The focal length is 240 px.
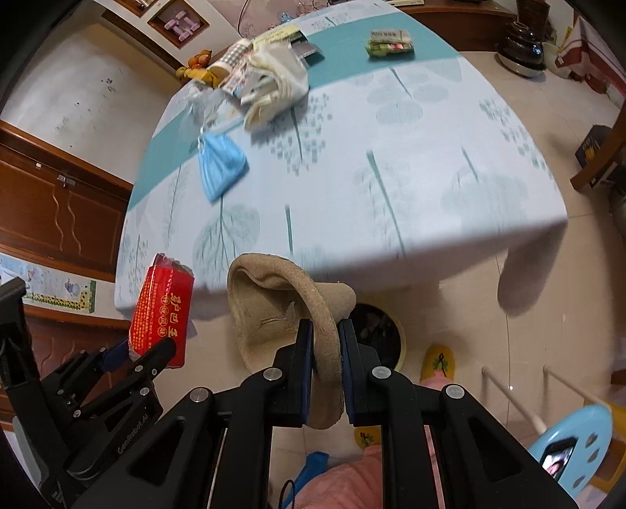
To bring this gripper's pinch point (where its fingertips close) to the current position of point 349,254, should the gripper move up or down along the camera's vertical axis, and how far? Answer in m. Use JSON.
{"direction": "up", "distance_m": 0.046}

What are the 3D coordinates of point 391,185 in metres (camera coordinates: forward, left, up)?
(0.172, -0.053, 0.063)

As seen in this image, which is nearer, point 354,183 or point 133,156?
point 354,183

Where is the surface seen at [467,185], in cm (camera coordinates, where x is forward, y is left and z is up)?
(15.0, -10.9, 6.2)

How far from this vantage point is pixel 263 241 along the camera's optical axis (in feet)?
0.680

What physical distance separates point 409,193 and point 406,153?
0.126ft

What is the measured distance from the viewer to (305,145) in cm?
21.3

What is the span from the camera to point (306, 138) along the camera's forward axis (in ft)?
0.700

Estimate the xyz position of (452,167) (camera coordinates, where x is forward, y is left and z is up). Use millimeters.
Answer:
(156, -102, 78)

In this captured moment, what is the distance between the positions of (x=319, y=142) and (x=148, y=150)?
506 mm

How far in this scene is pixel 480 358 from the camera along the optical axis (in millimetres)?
632

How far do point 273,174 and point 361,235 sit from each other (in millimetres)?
112

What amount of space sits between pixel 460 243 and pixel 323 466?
100.7cm

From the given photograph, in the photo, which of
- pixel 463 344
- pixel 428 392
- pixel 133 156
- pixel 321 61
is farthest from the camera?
pixel 133 156

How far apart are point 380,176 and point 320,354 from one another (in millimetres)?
143

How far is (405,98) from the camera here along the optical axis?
182mm

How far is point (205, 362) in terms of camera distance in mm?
1067

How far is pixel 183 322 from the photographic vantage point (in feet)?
0.597

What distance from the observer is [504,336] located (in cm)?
60.9

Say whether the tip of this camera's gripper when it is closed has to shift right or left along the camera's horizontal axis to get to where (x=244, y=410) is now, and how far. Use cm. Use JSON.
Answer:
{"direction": "left", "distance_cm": 2.4}

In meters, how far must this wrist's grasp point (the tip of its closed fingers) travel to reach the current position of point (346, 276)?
0.065

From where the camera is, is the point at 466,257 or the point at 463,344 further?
the point at 463,344

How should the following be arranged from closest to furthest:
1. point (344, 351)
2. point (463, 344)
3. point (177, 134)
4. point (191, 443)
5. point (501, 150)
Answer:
point (191, 443), point (344, 351), point (501, 150), point (177, 134), point (463, 344)

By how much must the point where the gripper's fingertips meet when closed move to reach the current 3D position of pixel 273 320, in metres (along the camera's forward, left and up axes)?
(0.027, 0.035, 0.000)

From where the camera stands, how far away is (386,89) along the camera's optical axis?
0.630 feet

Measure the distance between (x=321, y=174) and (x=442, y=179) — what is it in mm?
102
